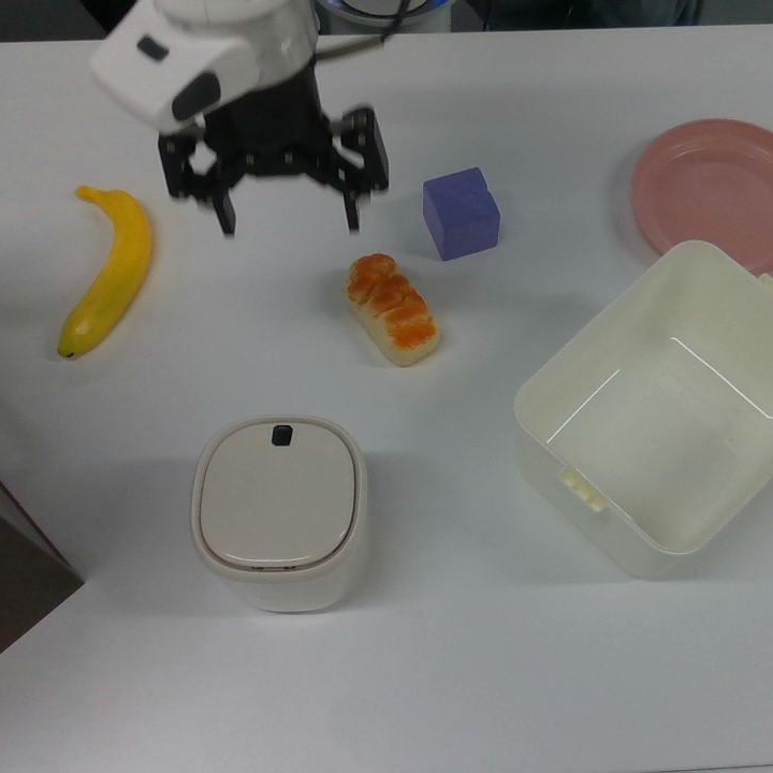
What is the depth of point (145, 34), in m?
0.53
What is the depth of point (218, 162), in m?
0.66
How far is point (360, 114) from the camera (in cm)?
63.4
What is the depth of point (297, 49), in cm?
55.0
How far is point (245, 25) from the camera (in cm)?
51.4
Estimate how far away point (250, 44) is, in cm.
52.5
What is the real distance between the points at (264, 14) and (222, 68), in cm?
3.7
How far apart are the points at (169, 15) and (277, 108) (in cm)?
8.3
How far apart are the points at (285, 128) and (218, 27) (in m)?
0.09
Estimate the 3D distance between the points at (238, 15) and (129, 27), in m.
0.07
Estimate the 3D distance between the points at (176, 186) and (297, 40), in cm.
16.8
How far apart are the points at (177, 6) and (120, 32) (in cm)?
4.4
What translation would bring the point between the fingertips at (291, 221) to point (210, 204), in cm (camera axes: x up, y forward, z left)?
0.7, -3.0, 5.3
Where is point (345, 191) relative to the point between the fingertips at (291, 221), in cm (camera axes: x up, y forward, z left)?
1.4, -4.4, -4.6
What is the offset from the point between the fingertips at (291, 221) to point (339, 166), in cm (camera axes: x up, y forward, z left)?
3.2, -3.9, -4.1
